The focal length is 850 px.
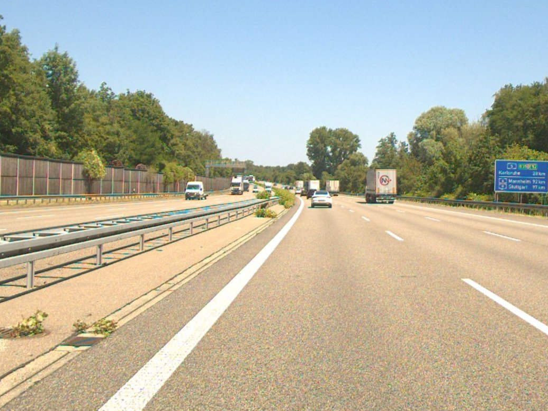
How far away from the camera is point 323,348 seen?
27.5 ft

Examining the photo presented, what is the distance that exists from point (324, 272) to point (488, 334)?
7.05 m

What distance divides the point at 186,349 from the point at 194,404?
6.69 feet

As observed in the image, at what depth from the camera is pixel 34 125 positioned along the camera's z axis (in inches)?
3017

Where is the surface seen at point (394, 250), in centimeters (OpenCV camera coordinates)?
(307, 109, 2162)

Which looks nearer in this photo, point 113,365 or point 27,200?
point 113,365

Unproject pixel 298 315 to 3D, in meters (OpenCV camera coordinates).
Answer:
(0.31, 1.29, 10.54)

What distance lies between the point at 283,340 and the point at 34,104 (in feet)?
240

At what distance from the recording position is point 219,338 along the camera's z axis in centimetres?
900

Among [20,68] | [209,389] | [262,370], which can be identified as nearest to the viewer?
[209,389]

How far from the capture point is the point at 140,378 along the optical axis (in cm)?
710

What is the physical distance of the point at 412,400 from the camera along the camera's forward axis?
6.22 meters

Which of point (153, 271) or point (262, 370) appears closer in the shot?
point (262, 370)

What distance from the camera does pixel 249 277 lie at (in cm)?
1517

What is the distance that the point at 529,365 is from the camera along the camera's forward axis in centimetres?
741

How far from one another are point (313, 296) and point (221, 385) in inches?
224

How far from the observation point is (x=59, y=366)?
768 centimetres

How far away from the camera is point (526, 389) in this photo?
21.4 feet

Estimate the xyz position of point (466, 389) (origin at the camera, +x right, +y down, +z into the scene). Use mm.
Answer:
(1493, 1363, 6565)

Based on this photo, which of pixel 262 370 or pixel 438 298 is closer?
pixel 262 370

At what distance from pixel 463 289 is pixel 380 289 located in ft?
4.22

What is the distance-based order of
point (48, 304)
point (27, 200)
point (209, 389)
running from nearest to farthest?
point (209, 389) < point (48, 304) < point (27, 200)

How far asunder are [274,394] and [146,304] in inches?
221
